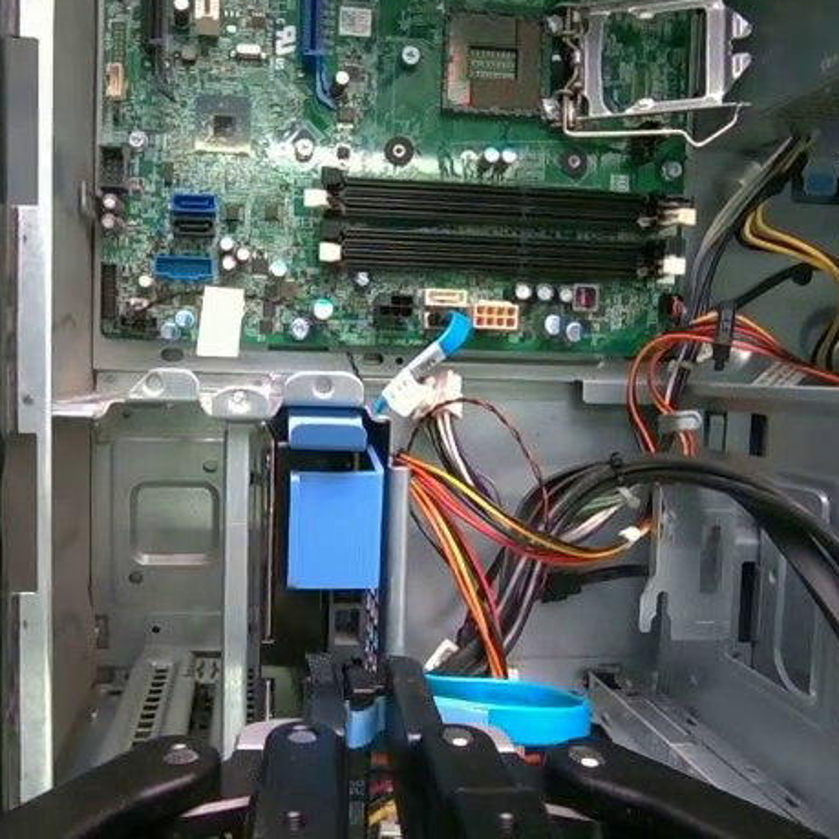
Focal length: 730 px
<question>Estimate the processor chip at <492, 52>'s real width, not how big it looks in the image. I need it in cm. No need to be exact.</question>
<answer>approx. 4 centimetres</answer>
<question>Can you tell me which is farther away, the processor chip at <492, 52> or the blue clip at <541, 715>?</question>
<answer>the processor chip</answer>
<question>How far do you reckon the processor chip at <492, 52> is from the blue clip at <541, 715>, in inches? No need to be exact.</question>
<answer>approx. 10 inches</answer>
